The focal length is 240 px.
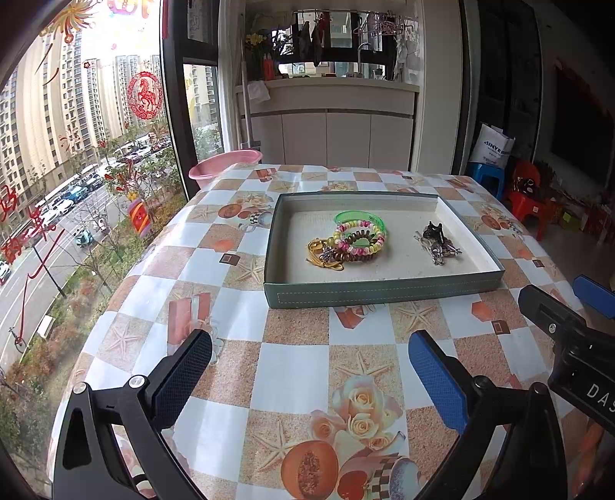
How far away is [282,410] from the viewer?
163 mm

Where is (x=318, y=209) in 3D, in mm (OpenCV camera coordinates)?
(14, -91, 396)

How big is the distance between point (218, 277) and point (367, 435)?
23.5 centimetres

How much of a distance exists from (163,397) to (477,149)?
1.879 m

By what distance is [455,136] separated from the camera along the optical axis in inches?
45.45

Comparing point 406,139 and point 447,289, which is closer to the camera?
point 447,289

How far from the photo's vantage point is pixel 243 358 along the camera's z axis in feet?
0.653

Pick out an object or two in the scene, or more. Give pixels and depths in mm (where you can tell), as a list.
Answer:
- checked tablecloth (291,369): 191 mm
- green bangle (359,215)
- grey-green shallow tray (384,294): 233 mm
- pink basin (225,163)

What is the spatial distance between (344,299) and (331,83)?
4.747 ft

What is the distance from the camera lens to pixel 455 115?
3.485 ft

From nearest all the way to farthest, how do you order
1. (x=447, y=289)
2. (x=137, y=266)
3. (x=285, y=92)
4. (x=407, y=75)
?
(x=447, y=289) < (x=137, y=266) < (x=285, y=92) < (x=407, y=75)

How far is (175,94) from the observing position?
2.707 ft

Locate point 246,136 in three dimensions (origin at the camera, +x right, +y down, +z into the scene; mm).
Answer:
(-423, -850, 1389)

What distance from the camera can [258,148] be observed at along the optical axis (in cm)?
137.1

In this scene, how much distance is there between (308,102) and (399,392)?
155.7 cm

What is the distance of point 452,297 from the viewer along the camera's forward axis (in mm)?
244

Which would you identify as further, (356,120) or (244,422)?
(356,120)

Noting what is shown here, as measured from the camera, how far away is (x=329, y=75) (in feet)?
4.948
